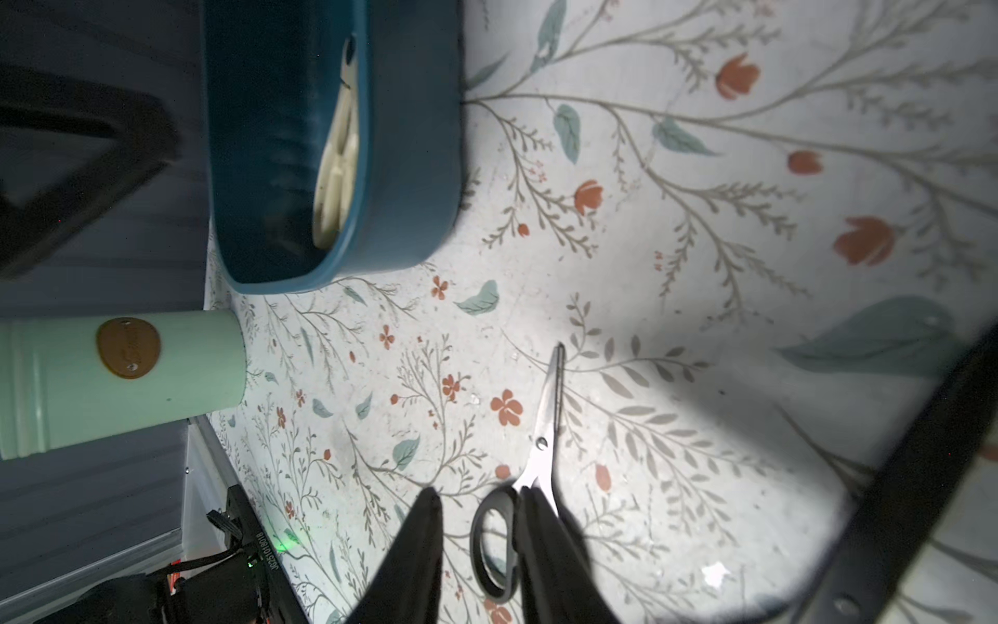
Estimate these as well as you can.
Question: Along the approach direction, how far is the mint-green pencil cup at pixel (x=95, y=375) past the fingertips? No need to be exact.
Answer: 164 mm

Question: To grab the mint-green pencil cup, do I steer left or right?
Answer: left

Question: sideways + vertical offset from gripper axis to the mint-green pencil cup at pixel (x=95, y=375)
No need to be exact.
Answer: 317 mm to the left / 86 mm down

